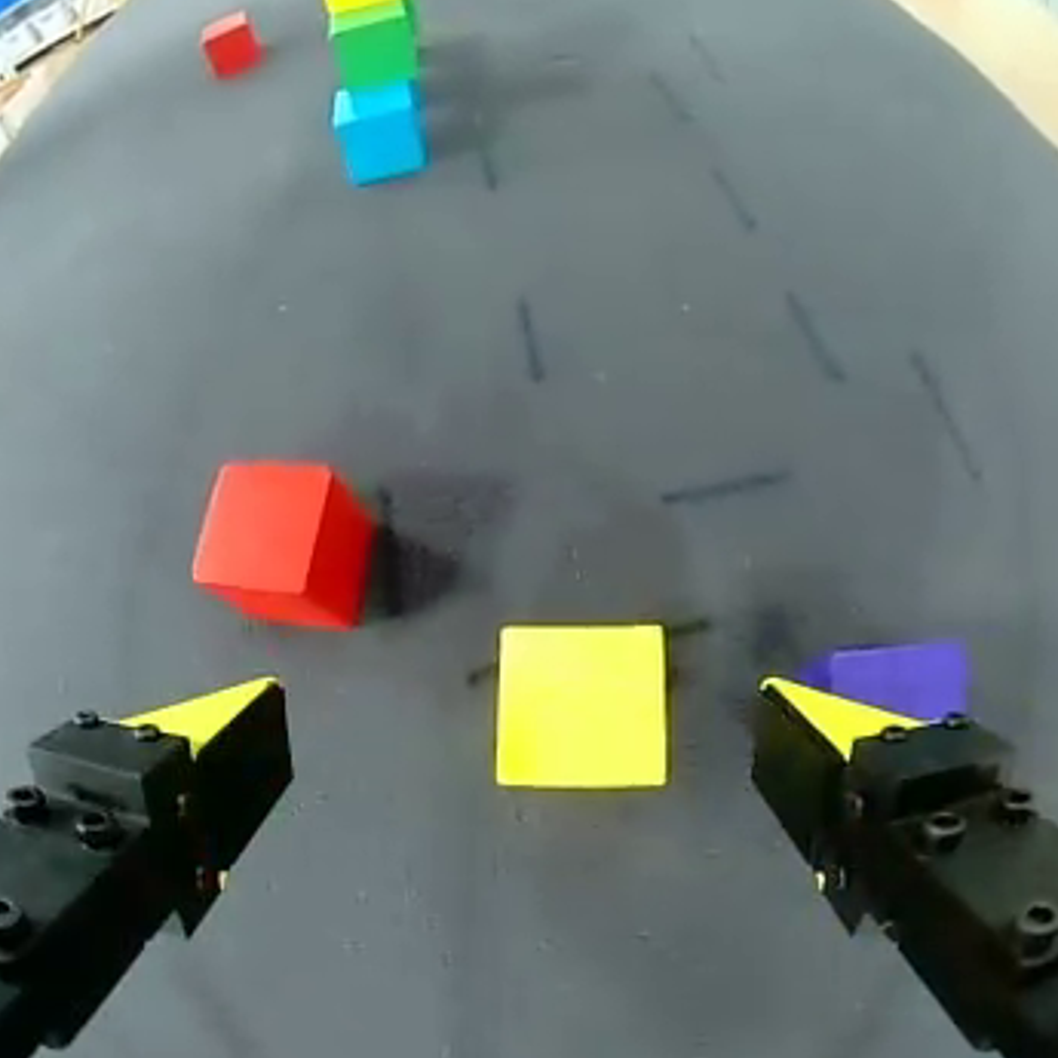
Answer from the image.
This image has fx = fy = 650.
> I'd like to know the width of the loose yellow cube at pixel column 581, row 703. Measure in cm. Answer in a sentence.
The span of the loose yellow cube at pixel column 581, row 703 from edge to edge is 3.0 cm.
> Depth to the loose yellow cube at pixel column 581, row 703, please. Measure in cm. Answer in a sentence.
Relative to the camera, the loose yellow cube at pixel column 581, row 703 sits at a depth of 11.0 cm.
> Depth to the purple cube at pixel column 893, row 673, please. Measure in cm. Answer in a sentence.
The purple cube at pixel column 893, row 673 has a depth from the camera of 10.6 cm.
